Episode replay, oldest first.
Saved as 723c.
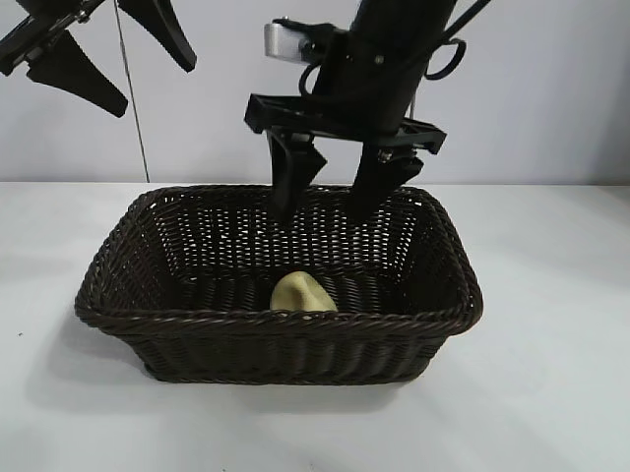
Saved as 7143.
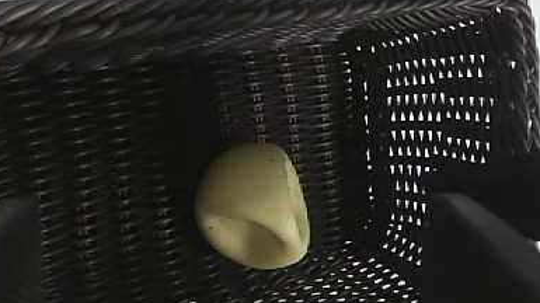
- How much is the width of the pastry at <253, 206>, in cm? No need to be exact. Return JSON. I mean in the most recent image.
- {"estimate_cm": 5}
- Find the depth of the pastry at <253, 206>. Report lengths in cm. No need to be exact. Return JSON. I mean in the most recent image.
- {"estimate_cm": 34}
